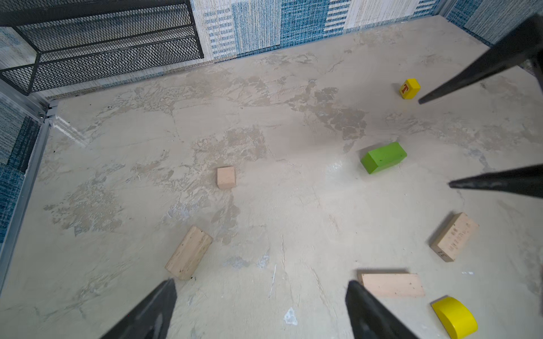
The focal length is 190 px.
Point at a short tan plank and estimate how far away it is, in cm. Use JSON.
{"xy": [183, 262], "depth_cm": 25.2}
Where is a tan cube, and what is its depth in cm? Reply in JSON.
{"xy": [225, 173], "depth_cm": 32.4}
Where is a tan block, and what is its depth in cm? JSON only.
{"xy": [451, 240], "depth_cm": 27.1}
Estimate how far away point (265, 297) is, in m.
0.26
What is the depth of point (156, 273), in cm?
27.2
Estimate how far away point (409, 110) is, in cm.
41.2
